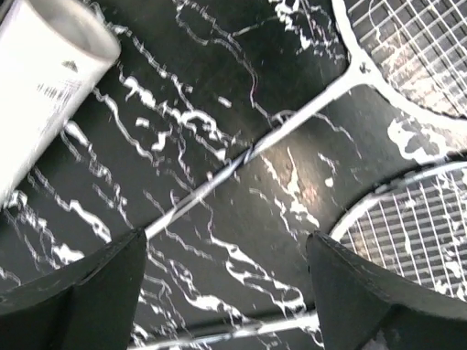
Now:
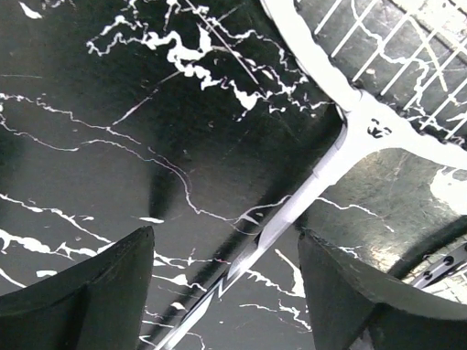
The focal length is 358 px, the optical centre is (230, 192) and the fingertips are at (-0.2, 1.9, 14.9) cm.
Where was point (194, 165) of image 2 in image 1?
[263, 72]
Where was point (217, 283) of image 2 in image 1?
[240, 161]
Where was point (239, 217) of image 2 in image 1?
[274, 115]
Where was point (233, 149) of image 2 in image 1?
[288, 69]
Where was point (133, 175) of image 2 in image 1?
[228, 68]
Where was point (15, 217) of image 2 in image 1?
[148, 75]
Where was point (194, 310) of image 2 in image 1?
[216, 179]
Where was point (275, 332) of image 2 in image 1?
[263, 224]
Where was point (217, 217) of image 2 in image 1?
[262, 112]
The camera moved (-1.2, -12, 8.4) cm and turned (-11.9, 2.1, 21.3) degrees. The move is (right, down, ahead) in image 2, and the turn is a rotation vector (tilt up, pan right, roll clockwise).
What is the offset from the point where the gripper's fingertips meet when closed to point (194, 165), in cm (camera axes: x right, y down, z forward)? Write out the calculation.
In image 1: (263, 72)
Lens distortion: small
Corrected for the turn = (263, 72) rotated by (11.9, -2.1, -21.3) degrees = (188, -18)
Shift in y = -18 - 165 = -183 px
Pixels from centre = -18 - 192 = -210 px
Depth = (focal length * move down - pixels from centre * move ahead) / shift = (358 * (-12) - (-210) * 8.4) / (-183) = (-4296 - (-1764)) / (-183) = -2532 / (-183) = 13.8 cm
Right of the camera = (x - centre x) * depth / focal length = (194 - 230) * 13.8 / 358 = -1.4 cm
Down from the camera = (y - centre y) * depth / focal length = (165 - 192) * 13.8 / 358 = -1.0 cm
From the fingertips = (right, down, depth) - fingertips = (-1.4, -1.0, 13.8) - (-0.2, 1.9, 14.9) = (-1.2, -2.9, -1.1) cm
Would the fingertips close on that exact spot? no
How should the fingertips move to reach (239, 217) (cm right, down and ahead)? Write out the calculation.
In image 1: (274, 115)
Lens distortion: small
Corrected for the turn = (274, 115) rotated by (11.9, -2.1, -21.3) degrees = (216, 25)
Shift in y = 25 - 217 = -192 px
Pixels from centre = 25 - 192 = -167 px
Depth = (focal length * move down - pixels from centre * move ahead) / shift = (358 * (-12) - (-167) * 8.4) / (-192) = (-4296 - (-1402.8)) / (-192) = -2893.2 / (-192) = 15.1 cm
Right of the camera = (x - centre x) * depth / focal length = (239 - 230) * 15.1 / 358 = 0.4 cm
Down from the camera = (y - centre y) * depth / focal length = (217 - 192) * 15.1 / 358 = 1.1 cm
From the fingertips = (right, down, depth) - fingertips = (0.4, 1.1, 15.1) - (-0.2, 1.9, 14.9) = (0.6, -0.8, 0.2) cm
Would the fingertips close on that exact spot? maybe
